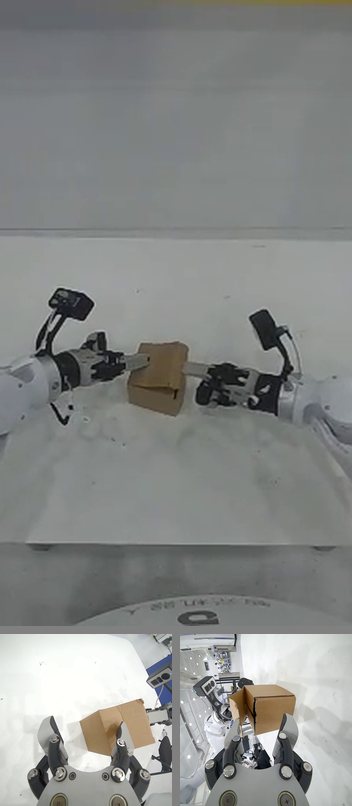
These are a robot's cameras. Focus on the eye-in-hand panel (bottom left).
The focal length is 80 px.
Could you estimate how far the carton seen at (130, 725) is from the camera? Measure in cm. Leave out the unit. 12.5
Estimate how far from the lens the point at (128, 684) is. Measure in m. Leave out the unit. 0.337
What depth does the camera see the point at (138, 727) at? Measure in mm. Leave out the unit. 127
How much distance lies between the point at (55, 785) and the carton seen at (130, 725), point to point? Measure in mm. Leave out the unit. 126
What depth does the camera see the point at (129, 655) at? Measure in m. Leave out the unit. 0.406
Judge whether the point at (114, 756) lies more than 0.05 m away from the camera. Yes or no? Yes.
